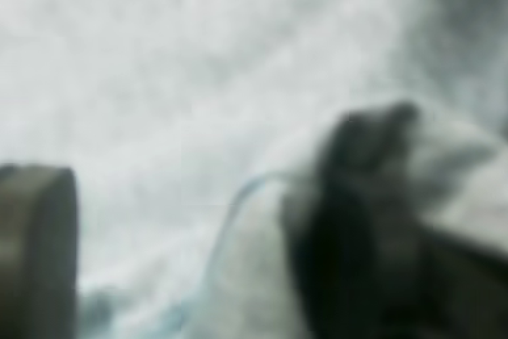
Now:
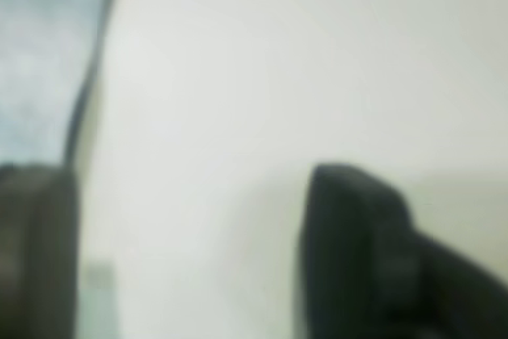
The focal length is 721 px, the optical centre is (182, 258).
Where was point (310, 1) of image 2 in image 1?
out of view
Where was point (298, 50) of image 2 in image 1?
out of view
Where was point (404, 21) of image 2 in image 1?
out of view
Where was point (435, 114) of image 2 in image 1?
out of view
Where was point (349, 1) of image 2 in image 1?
out of view
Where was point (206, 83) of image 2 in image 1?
out of view
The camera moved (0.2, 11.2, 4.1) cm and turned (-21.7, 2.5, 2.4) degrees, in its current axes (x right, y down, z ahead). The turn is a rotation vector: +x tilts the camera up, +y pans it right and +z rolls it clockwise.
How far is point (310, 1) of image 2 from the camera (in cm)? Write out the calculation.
Match in image 1: out of view, so can't triangulate
Depth by eye ≈ 13.4 cm
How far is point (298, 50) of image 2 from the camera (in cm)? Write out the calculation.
Match in image 1: out of view, so can't triangulate
Depth by eye ≈ 13.7 cm
